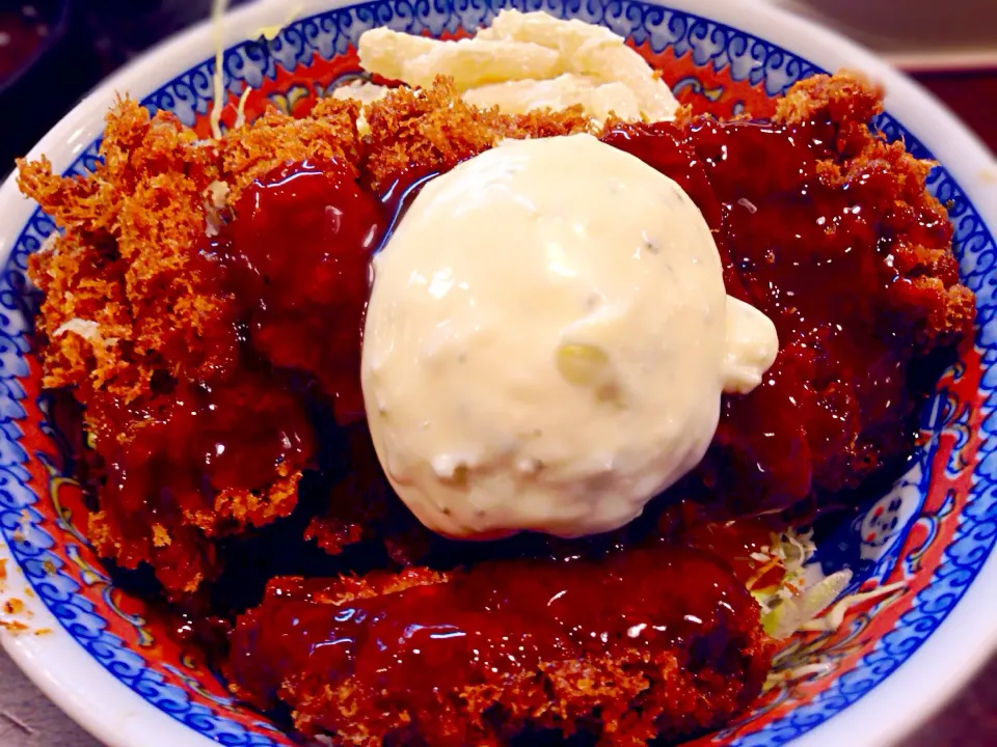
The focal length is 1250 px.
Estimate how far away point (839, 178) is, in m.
0.22
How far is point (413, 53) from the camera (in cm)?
26.9
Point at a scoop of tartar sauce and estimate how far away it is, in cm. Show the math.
Position in the image: (549, 340)
Edges: (425, 524), (662, 175)
Size in pixels = sqrt((662 - 425)^2 + (524 - 175)^2) = 422 px
Physical size: about 6.3 cm
Distance = focal length * physical size / size in pixels = 1250 * 6.3 / 422 = 18.7 cm
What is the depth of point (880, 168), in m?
0.22
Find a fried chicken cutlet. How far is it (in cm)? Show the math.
Position in the image: (217, 323)
Edges: (43, 315), (951, 265)
Size in pixels = sqrt((951 - 43)^2 + (315 - 265)^2) = 909 px
Physical size: about 15.3 cm
Distance = focal length * physical size / size in pixels = 1250 * 15.3 / 909 = 21.0 cm
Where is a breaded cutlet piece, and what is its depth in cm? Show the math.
Position in the image: (177, 288)
Edges: (89, 533), (322, 102)
Size in pixels = sqrt((322 - 89)^2 + (533 - 102)^2) = 490 px
Physical size: about 8.2 cm
Distance = focal length * physical size / size in pixels = 1250 * 8.2 / 490 = 20.9 cm
